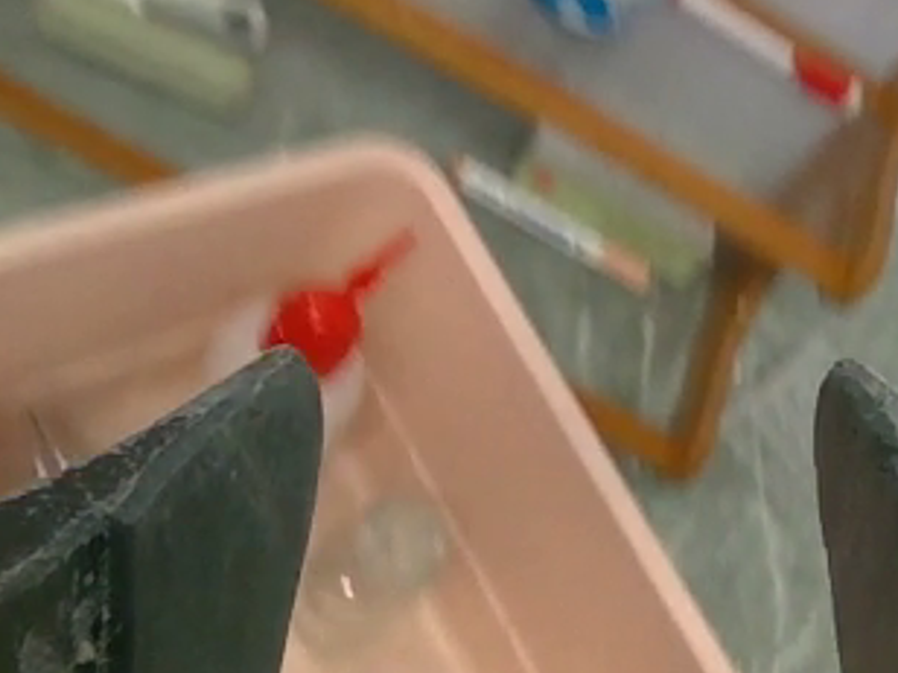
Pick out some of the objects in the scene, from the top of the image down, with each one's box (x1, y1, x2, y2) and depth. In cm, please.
- red plastic object: [262, 233, 414, 379], 44.9 cm
- clear plastic object: [297, 495, 449, 653], 48.0 cm

